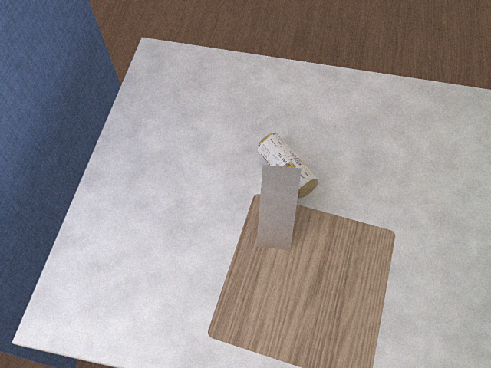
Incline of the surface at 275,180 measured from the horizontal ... 62°
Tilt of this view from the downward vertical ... 28°
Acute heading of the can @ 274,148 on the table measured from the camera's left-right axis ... 55°
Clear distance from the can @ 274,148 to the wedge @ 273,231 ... 1.6 cm
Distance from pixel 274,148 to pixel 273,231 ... 16.7 cm
